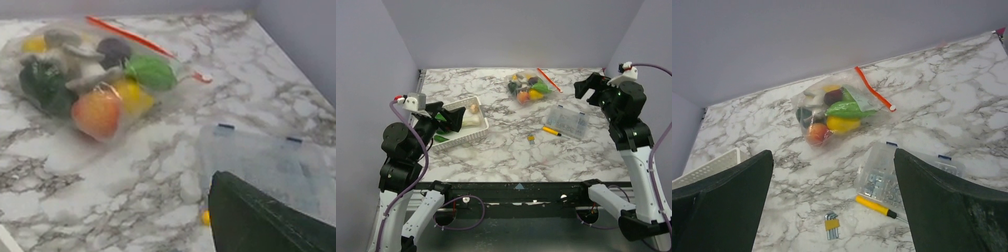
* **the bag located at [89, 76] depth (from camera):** 667 mm
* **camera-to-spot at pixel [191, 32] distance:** 994 mm
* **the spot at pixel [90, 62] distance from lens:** 680 mm
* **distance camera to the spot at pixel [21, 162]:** 626 mm
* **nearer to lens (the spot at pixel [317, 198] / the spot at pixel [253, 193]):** the spot at pixel [253, 193]
